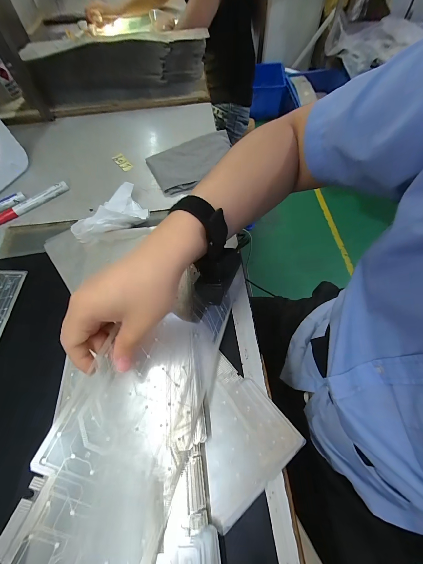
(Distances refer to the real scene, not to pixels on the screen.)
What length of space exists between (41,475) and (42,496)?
0.01 metres

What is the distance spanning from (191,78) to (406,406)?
0.78m

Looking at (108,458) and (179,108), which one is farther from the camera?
(179,108)

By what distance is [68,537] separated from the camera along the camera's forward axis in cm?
16.3

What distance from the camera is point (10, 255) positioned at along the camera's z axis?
380 millimetres

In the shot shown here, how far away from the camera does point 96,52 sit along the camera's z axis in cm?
54.9

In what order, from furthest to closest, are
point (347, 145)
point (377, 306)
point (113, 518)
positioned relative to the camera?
point (377, 306) → point (347, 145) → point (113, 518)

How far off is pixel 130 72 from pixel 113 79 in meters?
0.04

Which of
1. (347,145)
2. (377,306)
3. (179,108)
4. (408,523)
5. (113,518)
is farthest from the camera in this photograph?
(179,108)

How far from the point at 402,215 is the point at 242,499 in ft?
0.96

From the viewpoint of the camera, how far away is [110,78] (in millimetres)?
592

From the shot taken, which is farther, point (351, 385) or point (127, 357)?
point (351, 385)

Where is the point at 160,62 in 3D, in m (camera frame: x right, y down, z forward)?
(-0.120, -0.510, 0.579)

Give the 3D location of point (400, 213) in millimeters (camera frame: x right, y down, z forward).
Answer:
(169, -61, 226)

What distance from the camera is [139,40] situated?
0.57 metres

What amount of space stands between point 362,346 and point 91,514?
0.32 m

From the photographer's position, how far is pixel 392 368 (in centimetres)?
28.0

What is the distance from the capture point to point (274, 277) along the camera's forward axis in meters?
0.82

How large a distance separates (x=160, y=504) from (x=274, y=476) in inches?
4.21

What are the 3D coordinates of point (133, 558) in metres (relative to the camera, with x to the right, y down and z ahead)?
(-0.057, 0.201, 0.167)

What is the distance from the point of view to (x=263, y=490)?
0.22 m

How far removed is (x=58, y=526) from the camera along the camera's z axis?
0.17 metres

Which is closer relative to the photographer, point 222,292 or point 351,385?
point 222,292
